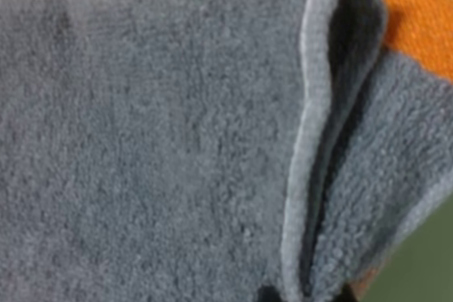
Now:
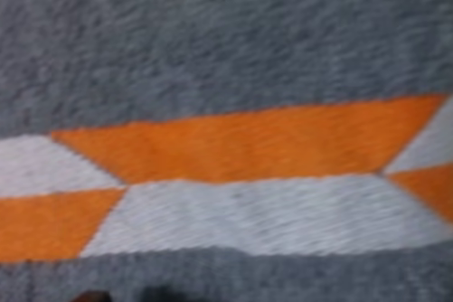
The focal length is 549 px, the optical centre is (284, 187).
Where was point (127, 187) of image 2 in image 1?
out of view
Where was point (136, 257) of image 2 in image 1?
out of view
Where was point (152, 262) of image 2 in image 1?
out of view
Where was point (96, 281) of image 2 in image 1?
out of view
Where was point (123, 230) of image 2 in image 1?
out of view
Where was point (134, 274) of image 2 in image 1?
out of view
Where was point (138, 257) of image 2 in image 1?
out of view
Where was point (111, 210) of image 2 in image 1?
out of view
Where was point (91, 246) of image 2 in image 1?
out of view
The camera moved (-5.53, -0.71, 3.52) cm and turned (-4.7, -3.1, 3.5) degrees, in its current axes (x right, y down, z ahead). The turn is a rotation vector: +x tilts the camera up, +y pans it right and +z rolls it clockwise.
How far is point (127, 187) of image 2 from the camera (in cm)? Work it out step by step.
Match in image 1: out of view, so can't triangulate
Depth by eye: about 13.5 cm
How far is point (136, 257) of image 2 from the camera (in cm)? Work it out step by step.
Match in image 1: out of view, so can't triangulate
Depth by eye: about 13.3 cm
